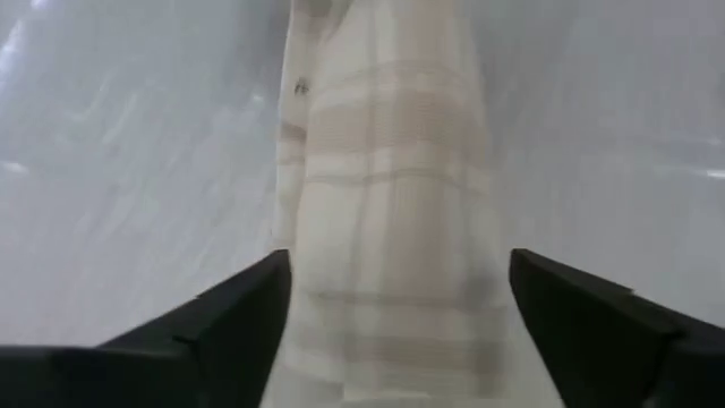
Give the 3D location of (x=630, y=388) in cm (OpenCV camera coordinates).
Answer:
(4.6, 3.1, 6.3)

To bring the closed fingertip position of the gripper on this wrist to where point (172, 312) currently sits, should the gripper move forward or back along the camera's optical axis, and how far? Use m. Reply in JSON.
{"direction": "back", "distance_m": 0.041}

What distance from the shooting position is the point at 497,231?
0.174 meters

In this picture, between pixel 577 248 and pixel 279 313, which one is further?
pixel 577 248

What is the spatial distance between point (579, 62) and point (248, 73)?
182 millimetres

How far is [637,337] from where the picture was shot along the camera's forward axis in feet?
0.200

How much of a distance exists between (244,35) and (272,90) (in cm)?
4.1

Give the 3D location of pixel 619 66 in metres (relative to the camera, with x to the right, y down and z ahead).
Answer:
(0.139, -0.078, 0.199)

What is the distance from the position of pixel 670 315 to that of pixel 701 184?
0.533 feet

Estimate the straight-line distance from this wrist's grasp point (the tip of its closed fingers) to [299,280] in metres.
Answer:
0.035

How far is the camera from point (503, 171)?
0.184 meters

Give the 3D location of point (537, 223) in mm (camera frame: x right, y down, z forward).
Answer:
(83, 7, 176)

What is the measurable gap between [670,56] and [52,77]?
34.3 centimetres

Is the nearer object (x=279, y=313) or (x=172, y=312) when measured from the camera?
(x=172, y=312)

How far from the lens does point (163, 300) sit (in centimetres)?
17.1

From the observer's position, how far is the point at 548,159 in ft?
0.607

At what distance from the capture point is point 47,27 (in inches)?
8.40

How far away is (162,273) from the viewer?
6.86 inches

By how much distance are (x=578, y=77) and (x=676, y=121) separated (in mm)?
54

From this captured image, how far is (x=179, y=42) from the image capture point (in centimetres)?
20.8

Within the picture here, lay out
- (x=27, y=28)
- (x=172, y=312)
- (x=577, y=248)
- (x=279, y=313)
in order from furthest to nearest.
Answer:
(x=27, y=28) → (x=577, y=248) → (x=279, y=313) → (x=172, y=312)

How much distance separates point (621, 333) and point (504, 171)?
12.9 centimetres

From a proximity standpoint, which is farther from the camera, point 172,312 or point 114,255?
point 114,255

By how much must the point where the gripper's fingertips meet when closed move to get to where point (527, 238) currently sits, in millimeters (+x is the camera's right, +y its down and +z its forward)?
(67, -5, 65)

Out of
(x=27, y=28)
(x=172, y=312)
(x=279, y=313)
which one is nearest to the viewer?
(x=172, y=312)

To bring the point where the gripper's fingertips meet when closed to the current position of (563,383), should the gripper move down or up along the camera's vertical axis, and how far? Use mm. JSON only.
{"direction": "down", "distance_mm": 20}

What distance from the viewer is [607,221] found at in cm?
17.6
